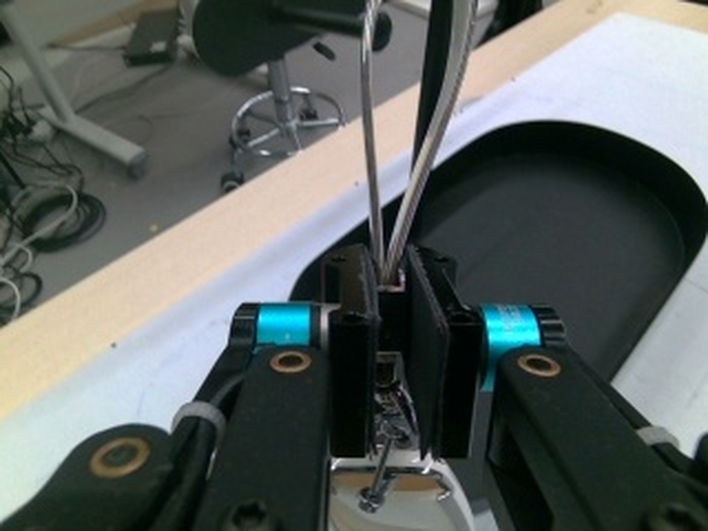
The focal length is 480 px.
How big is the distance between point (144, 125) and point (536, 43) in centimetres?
147.3

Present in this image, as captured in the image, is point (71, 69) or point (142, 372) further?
point (71, 69)

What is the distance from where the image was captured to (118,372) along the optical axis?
10.51 inches

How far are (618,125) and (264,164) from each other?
117.0 centimetres

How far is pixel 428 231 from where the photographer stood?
0.326m

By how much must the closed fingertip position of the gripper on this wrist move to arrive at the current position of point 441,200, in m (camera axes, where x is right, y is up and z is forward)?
(0.056, 0.054, 0.231)

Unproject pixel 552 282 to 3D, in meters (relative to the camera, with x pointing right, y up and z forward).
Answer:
(0.120, -0.010, 0.295)

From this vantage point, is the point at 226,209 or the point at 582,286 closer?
the point at 582,286

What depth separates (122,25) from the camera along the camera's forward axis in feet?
7.188

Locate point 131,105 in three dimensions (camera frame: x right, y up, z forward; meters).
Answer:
(-0.822, 0.593, 1.740)

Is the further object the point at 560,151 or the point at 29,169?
the point at 29,169

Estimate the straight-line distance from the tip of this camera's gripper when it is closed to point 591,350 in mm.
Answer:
198

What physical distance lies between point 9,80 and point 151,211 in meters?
1.092

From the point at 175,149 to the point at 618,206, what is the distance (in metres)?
1.472

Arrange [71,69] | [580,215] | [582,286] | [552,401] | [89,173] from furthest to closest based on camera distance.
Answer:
[71,69] > [89,173] > [580,215] > [582,286] > [552,401]

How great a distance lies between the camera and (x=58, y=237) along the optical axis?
1.280 metres

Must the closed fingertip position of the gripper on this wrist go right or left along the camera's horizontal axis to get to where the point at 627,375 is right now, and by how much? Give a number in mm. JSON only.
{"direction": "right", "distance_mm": 137}

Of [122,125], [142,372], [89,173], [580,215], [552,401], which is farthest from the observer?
[122,125]

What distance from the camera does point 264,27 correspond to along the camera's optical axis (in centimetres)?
13.1

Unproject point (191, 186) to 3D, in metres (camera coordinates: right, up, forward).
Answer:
(-0.485, 0.234, 1.414)

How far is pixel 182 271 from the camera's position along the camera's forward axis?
13.30 inches

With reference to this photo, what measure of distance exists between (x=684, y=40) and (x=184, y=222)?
0.508m

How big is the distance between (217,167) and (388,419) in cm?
147.9

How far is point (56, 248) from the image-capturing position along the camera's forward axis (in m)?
1.266

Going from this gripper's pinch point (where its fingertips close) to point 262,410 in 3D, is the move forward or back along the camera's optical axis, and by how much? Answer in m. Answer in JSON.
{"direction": "back", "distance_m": 0.055}

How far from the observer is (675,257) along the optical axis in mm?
302

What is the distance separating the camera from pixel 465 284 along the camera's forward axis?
297 mm
